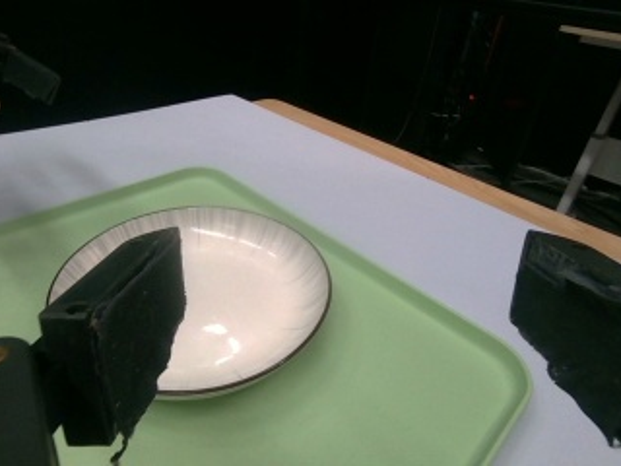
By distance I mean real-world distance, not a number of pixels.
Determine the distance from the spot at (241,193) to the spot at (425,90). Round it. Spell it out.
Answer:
one hundred sixty-two centimetres
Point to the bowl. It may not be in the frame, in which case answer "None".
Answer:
(235,282)
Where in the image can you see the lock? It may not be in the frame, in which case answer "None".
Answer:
None
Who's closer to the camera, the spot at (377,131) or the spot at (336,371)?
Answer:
the spot at (336,371)
